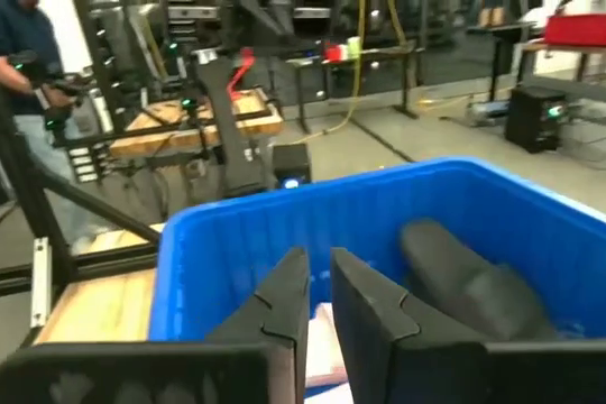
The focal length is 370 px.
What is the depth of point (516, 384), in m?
0.035
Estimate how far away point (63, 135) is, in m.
1.638
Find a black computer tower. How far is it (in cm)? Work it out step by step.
Pixel: (536, 104)
Edge pixels: (529, 152), (542, 87)
Span in pixels = sqrt((542 - 529)^2 + (152 - 87)^2) = 66 px
True span ≈ 55.8 cm
Depth = focal length * true span / span in pixels = 370 * 55.8 / 66 = 312.8 cm
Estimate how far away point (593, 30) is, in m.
2.780
